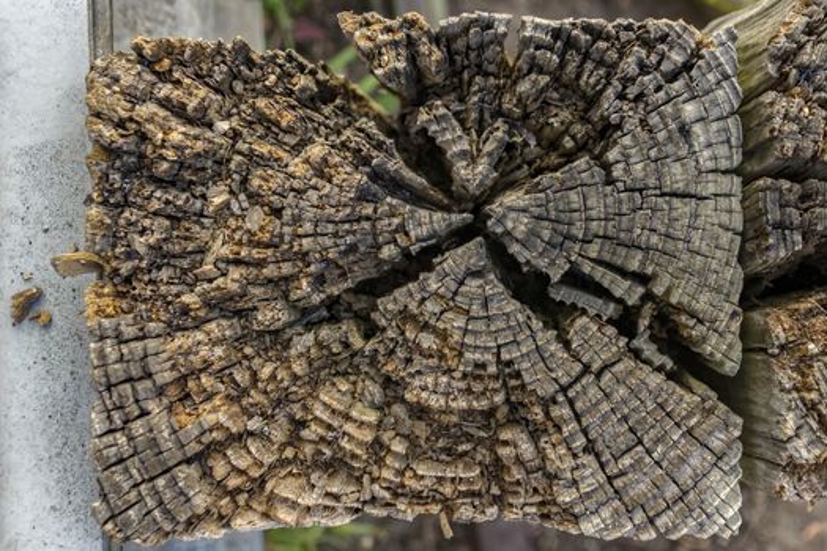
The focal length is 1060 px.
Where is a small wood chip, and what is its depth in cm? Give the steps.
Pixel: (77, 263)
Edges: (52, 265), (103, 263)
Size in pixels = √((103 - 52)² + (265 - 263)²) = 51 px
Physical size ≈ 1.2 cm
Distance = focal length · physical size / size in pixels = 1060 · 1.2 / 51 = 24.9 cm
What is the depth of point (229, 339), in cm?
24.8
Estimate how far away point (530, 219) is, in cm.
24.4
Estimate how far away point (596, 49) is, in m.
0.25
